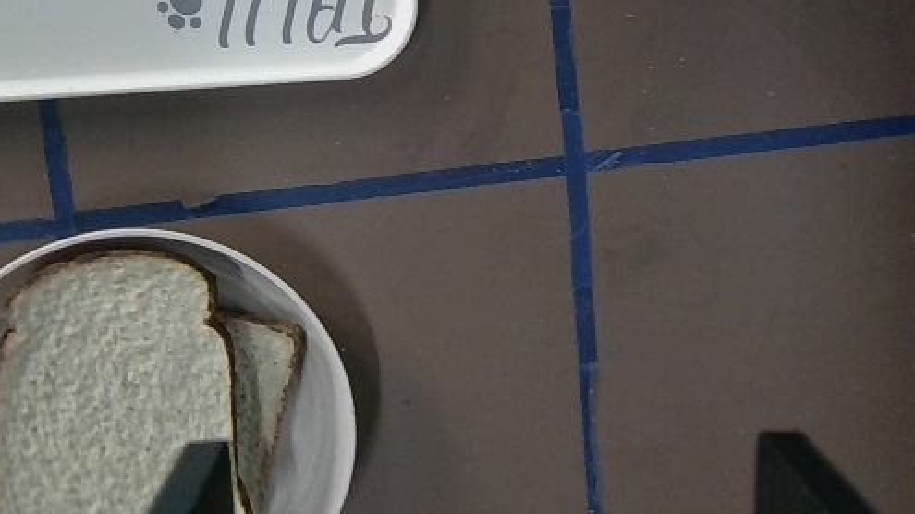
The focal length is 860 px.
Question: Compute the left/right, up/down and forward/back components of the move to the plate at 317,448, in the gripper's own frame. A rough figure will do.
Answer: 66 mm left, 120 mm down, 250 mm forward

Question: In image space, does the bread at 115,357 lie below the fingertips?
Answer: no

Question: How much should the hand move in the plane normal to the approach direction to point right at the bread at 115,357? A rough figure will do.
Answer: 150 mm left, 61 mm down

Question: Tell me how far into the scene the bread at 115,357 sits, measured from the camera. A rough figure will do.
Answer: 382 mm

